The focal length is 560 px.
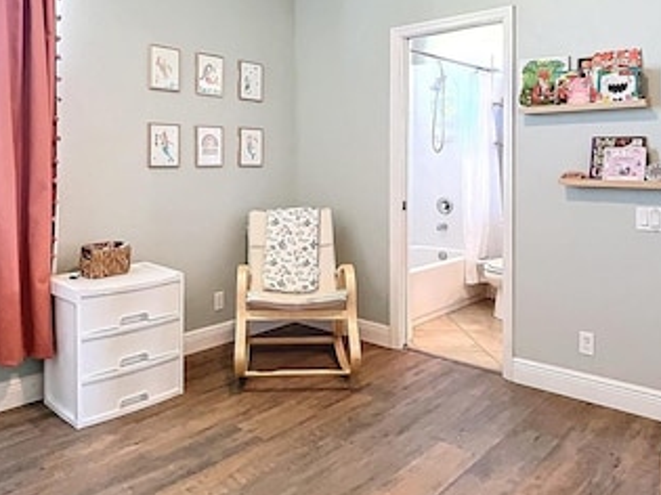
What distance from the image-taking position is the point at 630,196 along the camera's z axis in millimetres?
2771

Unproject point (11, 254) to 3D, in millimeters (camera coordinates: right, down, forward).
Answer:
(-1483, 18, 2556)

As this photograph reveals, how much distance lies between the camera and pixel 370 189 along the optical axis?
3.78 metres

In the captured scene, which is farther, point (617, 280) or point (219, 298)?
point (219, 298)

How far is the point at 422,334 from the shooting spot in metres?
4.12

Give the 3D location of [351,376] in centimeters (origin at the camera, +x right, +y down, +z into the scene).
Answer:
(10, 68, 327)

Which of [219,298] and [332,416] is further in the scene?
[219,298]

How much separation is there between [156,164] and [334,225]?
1331mm

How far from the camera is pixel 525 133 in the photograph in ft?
10.0

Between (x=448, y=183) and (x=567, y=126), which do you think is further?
(x=448, y=183)

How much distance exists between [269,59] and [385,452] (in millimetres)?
2638

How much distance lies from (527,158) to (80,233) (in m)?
2.47

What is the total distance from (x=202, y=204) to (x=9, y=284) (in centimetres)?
129

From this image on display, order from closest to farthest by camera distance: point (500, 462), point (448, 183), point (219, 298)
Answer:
point (500, 462), point (219, 298), point (448, 183)

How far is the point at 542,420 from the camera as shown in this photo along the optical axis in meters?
2.85

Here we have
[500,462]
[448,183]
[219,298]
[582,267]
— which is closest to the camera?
[500,462]

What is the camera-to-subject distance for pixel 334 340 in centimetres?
369

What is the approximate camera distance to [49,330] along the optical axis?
2.74 meters

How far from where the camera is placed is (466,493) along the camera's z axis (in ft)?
7.46

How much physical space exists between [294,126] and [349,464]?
97.5 inches

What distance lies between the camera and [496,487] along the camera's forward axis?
2.31 metres

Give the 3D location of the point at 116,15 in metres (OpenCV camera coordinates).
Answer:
(-1.21, -1.32, 2.93)

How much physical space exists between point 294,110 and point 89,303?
2153 millimetres
